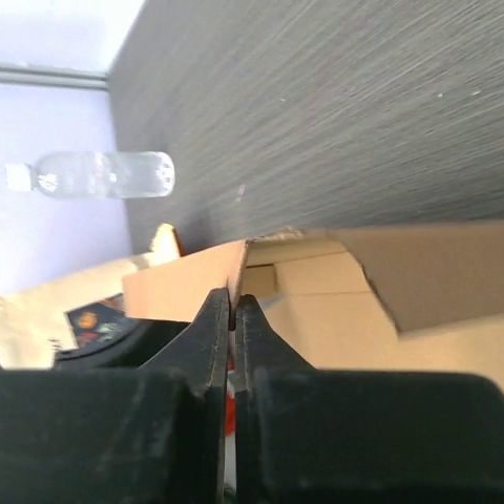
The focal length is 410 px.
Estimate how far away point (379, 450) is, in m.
0.030
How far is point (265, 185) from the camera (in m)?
0.405
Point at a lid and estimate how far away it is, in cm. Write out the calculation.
Pixel: (19, 173)
Edges: (19, 164), (19, 190)
Span in pixels = 190 - 164 = 26 px
True span ≈ 3.1 cm
Depth = focal length * true span / span in pixels = 410 * 3.1 / 26 = 48.9 cm
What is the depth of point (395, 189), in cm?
27.8
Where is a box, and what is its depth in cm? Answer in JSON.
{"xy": [466, 298], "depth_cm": 12.7}
